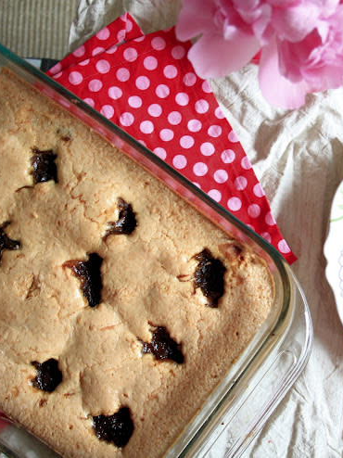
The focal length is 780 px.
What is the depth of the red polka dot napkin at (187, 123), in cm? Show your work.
Edges: (49, 68), (295, 258)
Actual span ≈ 23.1 cm
Span in the image = √((295 - 49)² + (258 - 68)²) = 311 px
Distance from the camera = focal length × actual span / span in the image = 780 × 23.1 / 311 = 57.9 cm
